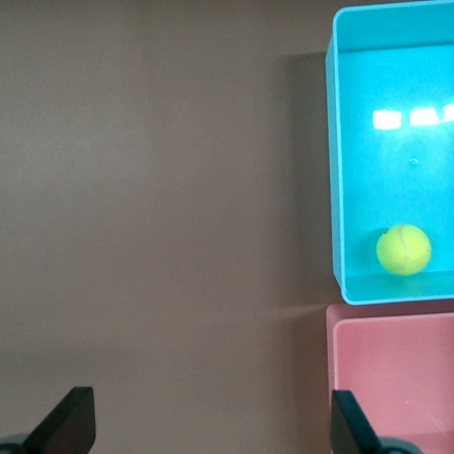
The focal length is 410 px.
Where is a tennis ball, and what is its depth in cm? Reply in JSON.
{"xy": [403, 247], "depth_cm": 49.9}
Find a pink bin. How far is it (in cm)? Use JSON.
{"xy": [440, 381], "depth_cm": 57.4}
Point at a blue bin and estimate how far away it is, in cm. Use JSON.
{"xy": [447, 89], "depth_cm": 52.5}
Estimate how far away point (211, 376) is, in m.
0.583
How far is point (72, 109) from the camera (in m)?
0.537
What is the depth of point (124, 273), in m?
0.565
